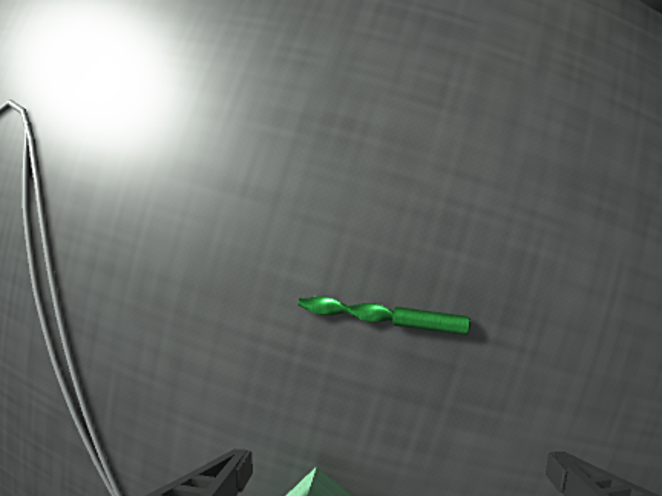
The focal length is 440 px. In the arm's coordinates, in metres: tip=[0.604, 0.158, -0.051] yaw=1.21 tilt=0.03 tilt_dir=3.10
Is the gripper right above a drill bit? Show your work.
Drill bit: pixel (386, 314)
Where the gripper would land: (398, 430)
Gap right in the image: about -0.006 m
Gap up in the image: about 0.047 m
Image right, in the arm's axes = (cos(yaw), sin(yaw)) = (cos(1.21), sin(1.21)) = (0.353, 0.936)
Image up, in the arm's axes = (-sin(yaw), cos(yaw)) = (-0.936, 0.353)
Move = gap right * image right + gap up * image up = -0.006 * (0.353, 0.936) + 0.047 * (-0.936, 0.353) = (-0.046, 0.011) m
Target = tip + move = (0.604, 0.158) + (-0.046, 0.011) = (0.558, 0.169) m
Length of the move = sqrt((-0.046)^2 + 0.011^2) = 0.047 m
Lined up (within 0.02 m)? 0.047 >= 0.02, so no
